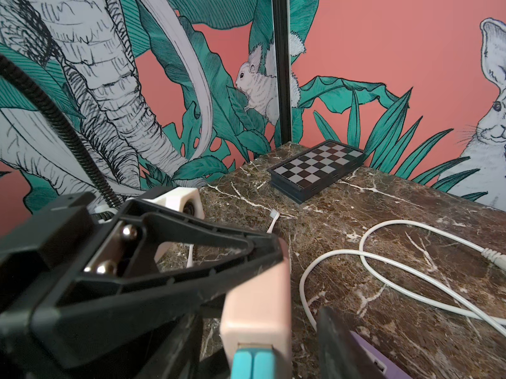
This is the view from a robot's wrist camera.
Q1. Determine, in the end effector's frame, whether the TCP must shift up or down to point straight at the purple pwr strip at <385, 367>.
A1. down

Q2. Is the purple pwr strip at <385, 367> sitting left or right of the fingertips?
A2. right

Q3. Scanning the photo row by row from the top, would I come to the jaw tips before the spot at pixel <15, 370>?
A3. yes

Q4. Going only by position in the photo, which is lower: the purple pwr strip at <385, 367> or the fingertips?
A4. the purple pwr strip at <385, 367>

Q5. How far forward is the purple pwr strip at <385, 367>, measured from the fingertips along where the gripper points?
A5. 6.2 cm

